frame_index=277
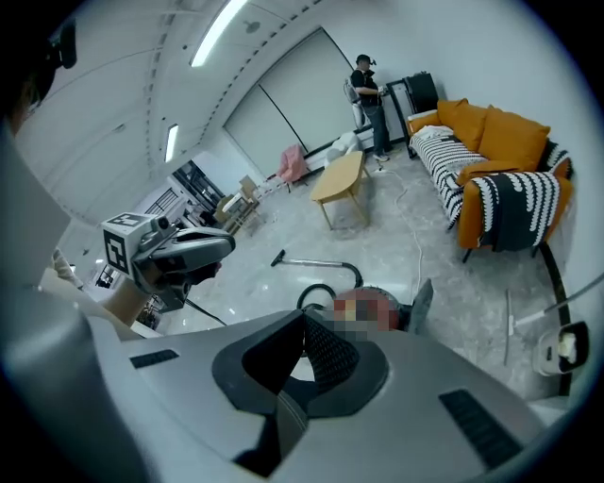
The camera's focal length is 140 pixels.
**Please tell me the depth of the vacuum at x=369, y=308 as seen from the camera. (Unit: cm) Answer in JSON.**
{"estimate_cm": 45}

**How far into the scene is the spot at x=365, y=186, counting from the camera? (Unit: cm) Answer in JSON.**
{"estimate_cm": 174}

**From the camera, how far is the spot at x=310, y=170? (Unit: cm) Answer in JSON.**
{"estimate_cm": 333}

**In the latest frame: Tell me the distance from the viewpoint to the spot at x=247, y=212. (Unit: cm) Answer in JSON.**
{"estimate_cm": 428}

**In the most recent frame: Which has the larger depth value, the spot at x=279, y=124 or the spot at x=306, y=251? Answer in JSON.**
{"estimate": "spot at x=279, y=124"}

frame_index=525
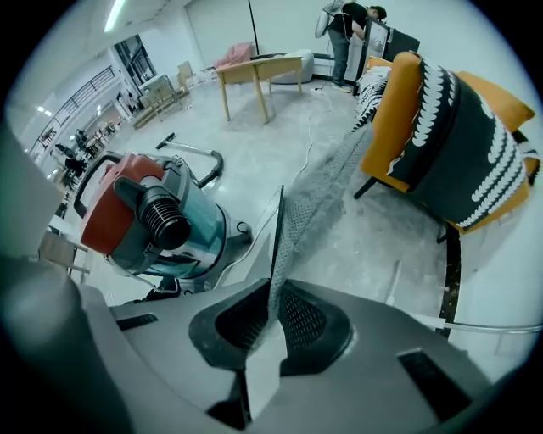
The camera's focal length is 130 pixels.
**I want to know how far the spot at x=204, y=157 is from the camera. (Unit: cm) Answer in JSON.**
{"estimate_cm": 78}

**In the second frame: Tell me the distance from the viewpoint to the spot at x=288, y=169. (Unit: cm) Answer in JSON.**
{"estimate_cm": 64}

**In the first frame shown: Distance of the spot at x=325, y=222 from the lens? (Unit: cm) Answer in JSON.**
{"estimate_cm": 175}

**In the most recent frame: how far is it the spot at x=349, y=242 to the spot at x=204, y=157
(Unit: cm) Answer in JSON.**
{"estimate_cm": 99}

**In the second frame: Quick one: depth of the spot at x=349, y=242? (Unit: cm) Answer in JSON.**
{"estimate_cm": 46}

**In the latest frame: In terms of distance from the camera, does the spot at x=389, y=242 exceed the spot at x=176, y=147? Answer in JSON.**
{"estimate": false}

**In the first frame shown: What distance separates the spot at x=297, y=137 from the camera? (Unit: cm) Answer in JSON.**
{"estimate_cm": 292}

